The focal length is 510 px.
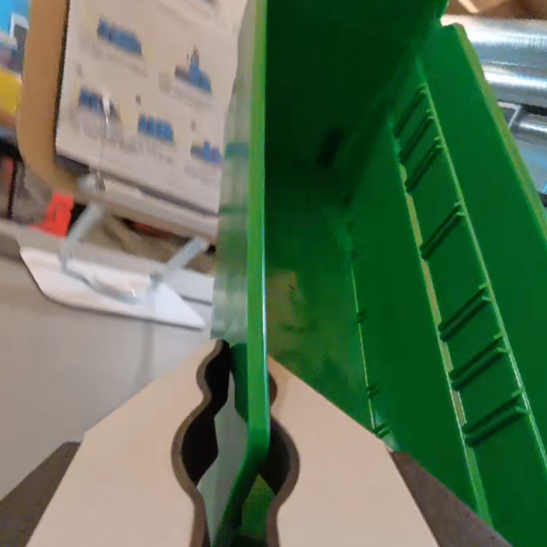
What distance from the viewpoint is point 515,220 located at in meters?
0.217

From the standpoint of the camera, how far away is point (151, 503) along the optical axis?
75 mm

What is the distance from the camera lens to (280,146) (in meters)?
0.349

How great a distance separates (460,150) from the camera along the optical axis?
0.263 metres

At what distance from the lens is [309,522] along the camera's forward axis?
73mm

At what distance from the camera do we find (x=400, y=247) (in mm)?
266

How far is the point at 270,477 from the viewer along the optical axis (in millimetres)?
101

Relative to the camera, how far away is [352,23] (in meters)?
0.318

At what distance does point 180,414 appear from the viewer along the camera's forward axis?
0.098m

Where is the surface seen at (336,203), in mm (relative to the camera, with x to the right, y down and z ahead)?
(37, -36, 331)
